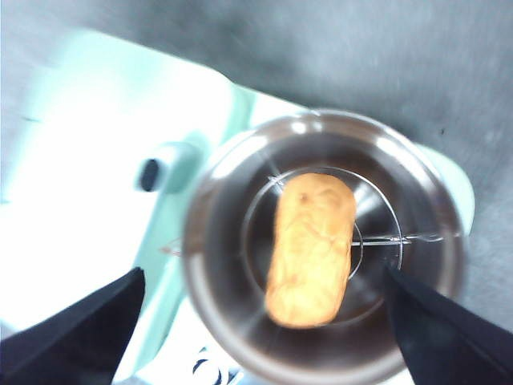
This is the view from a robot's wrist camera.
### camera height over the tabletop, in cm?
34.0

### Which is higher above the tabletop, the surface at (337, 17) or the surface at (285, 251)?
surface at (285, 251)

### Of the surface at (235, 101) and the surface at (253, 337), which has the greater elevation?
surface at (253, 337)

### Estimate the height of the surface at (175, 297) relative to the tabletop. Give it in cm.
6.2

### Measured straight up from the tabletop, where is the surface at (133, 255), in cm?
12.3

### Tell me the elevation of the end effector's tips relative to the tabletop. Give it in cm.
21.8

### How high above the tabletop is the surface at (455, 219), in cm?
15.3

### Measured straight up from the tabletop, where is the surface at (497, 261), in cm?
0.0

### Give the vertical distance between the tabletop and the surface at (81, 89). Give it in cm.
8.8

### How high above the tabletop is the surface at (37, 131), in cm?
8.5

